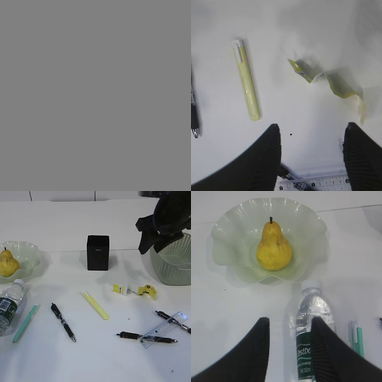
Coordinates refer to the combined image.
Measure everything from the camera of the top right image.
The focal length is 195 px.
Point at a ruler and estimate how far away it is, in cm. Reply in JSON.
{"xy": [316, 182], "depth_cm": 28.8}
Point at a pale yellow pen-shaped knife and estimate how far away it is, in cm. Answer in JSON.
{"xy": [246, 84], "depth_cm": 30.8}
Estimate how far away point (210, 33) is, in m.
0.321
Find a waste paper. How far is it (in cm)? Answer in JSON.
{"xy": [328, 79], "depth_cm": 28.1}
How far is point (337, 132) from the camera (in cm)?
29.0
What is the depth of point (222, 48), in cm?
31.8
